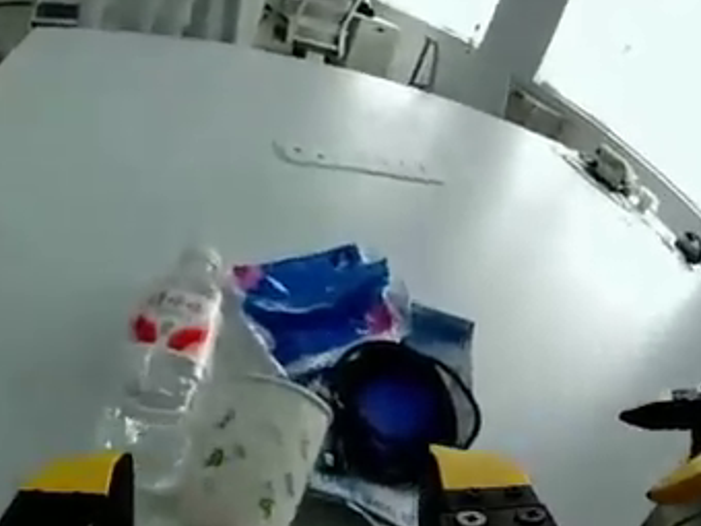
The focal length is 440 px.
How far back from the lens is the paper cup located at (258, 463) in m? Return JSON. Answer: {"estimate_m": 0.178}
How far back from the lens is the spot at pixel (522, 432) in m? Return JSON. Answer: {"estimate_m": 0.339}
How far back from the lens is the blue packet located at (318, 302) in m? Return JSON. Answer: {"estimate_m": 0.321}
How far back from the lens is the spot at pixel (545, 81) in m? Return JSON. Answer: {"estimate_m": 2.658}
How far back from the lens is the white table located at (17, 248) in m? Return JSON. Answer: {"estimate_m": 0.269}
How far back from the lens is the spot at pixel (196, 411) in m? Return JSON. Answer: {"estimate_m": 0.243}
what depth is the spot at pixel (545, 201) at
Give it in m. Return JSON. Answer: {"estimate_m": 0.881}
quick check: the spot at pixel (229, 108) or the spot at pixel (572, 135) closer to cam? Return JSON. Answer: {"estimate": "spot at pixel (229, 108)"}
